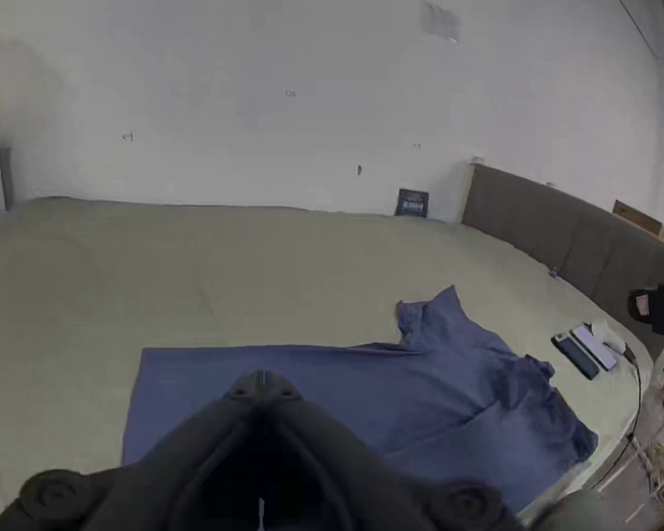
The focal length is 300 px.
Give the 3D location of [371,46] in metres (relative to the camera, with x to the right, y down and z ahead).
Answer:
(0.216, -0.913, 1.052)

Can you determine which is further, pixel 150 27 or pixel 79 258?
pixel 150 27

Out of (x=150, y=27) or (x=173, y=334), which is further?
(x=150, y=27)

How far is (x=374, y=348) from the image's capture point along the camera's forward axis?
488 mm

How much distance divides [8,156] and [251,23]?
123.7cm

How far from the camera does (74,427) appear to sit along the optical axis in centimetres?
22.0

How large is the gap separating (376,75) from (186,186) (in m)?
0.94

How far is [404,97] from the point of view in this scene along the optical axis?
119.7 cm

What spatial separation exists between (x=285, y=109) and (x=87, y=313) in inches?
40.05

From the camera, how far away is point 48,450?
18.0cm

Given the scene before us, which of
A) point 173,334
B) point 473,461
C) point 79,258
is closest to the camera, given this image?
point 473,461

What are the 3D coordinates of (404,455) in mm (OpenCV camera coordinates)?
(98, 227, 316)

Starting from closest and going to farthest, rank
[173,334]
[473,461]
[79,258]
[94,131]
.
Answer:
[473,461] < [173,334] < [79,258] < [94,131]

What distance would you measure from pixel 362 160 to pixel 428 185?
38.7 cm

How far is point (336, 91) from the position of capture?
43.28 inches

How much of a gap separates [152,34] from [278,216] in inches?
35.15

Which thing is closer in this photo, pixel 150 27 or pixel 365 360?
pixel 365 360

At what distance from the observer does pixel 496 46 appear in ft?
3.93

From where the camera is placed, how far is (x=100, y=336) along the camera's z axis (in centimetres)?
35.3

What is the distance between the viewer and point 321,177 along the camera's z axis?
1.25 meters

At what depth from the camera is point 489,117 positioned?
1.37 m

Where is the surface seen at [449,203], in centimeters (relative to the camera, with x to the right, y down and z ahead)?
(63.3, -31.4, 151.3)

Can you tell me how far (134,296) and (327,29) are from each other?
119.0 centimetres
